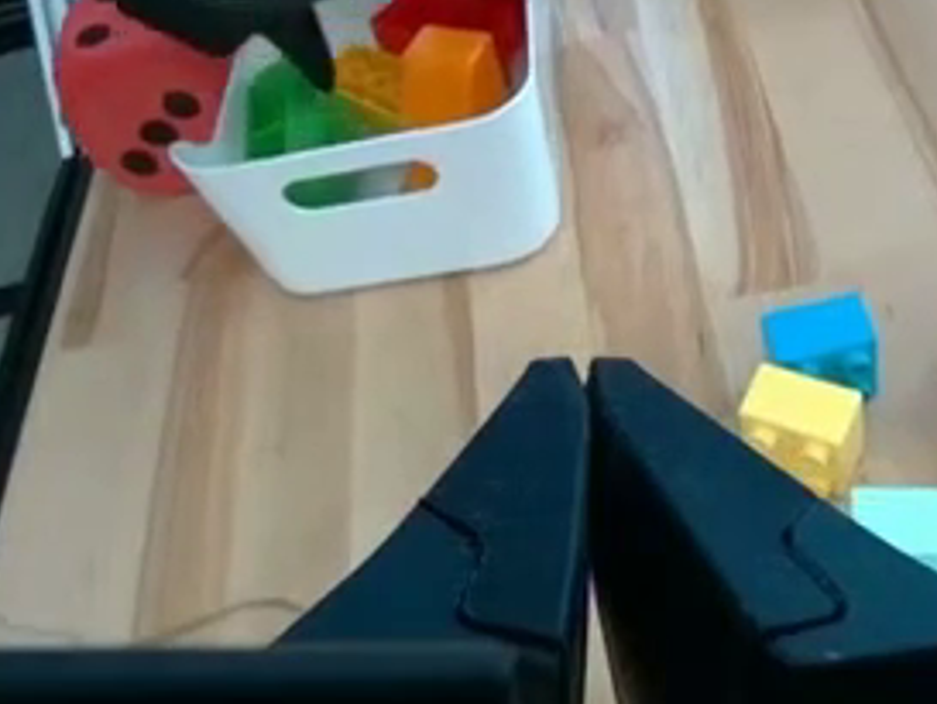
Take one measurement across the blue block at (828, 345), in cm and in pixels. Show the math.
True span: about 3.4 cm
Edges: (763, 345), (876, 345)
Apparent span = 876 - 763 = 113 px
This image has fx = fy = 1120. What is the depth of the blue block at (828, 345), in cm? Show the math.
Distance = focal length * true span / apparent span = 1120 * 3.4 / 113 = 33.7 cm
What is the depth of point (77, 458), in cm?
42.6
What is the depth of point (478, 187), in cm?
40.3
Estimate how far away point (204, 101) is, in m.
0.475
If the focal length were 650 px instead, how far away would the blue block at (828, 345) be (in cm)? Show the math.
Distance = focal length * true span / apparent span = 650 * 3.4 / 113 = 19.6 cm
